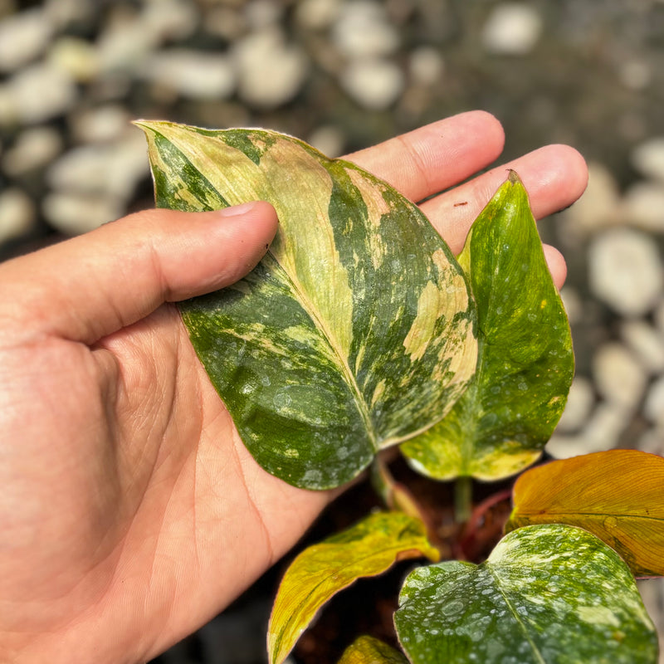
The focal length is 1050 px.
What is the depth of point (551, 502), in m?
0.299
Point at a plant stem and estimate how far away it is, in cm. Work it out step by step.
Location: (462, 500)
Edges: (461, 523), (464, 477)
Size in the image = sqrt((464 - 461)^2 + (523 - 477)^2) = 46 px
Real size ≈ 1.5 cm
Distance = focal length * real size / size in the image = 1050 * 1.5 / 46 = 34.2 cm
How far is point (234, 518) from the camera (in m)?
0.329
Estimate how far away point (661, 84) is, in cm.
46.7
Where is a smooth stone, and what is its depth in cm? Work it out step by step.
Location: (102, 168)
Edges: (47, 179), (147, 159)
Size in the image = sqrt((147 - 47)^2 + (179 - 159)^2) = 102 px
Real size ≈ 4.5 cm
Distance = focal length * real size / size in the image = 1050 * 4.5 / 102 = 46.3 cm
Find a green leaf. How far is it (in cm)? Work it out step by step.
Location: (320, 304)
Edges: (228, 132), (395, 443)
Size in the image = sqrt((395 - 228)^2 + (443 - 132)^2) = 353 px
Real size ≈ 10.0 cm
Distance = focal length * real size / size in the image = 1050 * 10.0 / 353 = 29.7 cm
